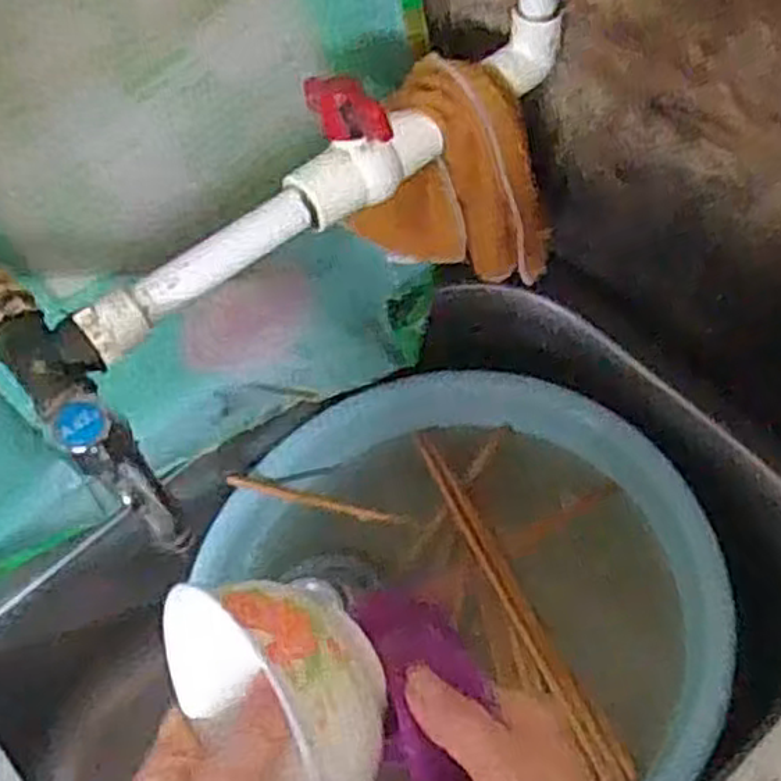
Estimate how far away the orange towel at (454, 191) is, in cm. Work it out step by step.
Edge pixels: (480, 61), (480, 280)
Actual size ≈ 11.9 cm
Size in the image = 280 − 61 = 219 px
Focal length ≈ 900 px
Distance from the camera = focal length × actual size / size in the image = 900 × 11.9 / 219 = 48.9 cm
